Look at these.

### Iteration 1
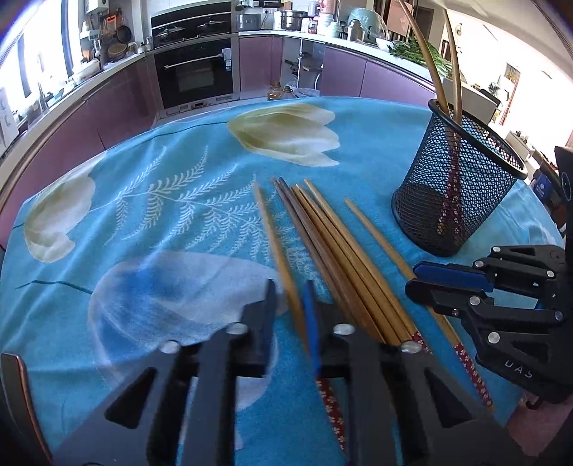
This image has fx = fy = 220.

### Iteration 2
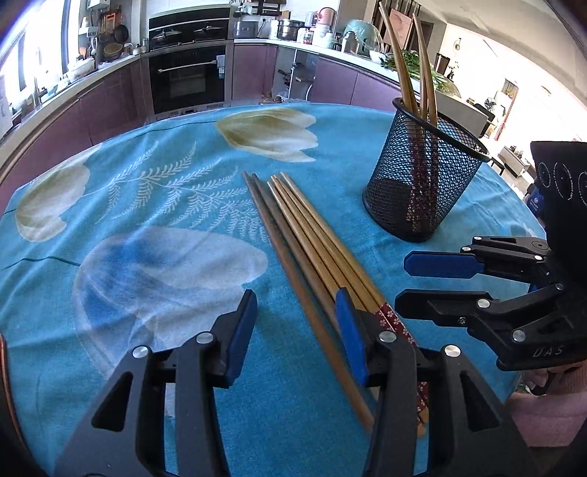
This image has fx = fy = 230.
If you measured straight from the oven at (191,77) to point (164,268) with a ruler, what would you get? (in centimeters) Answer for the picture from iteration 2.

232.2

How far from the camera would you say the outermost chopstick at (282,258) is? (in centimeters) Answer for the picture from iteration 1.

14.3

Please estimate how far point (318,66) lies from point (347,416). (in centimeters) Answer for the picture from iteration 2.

153.3

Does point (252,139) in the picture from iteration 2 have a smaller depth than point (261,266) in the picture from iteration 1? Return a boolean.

False

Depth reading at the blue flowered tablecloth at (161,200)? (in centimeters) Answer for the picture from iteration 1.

16.1

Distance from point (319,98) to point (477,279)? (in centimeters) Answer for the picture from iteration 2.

138.7

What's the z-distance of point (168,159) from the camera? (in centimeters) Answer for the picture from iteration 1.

18.4

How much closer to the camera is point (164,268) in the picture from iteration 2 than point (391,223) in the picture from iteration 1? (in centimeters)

3.6

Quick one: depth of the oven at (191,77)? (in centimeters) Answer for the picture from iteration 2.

159.3

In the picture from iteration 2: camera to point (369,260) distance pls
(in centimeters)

16.0

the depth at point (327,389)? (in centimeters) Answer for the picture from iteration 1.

9.6

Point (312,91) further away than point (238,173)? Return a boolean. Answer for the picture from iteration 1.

True

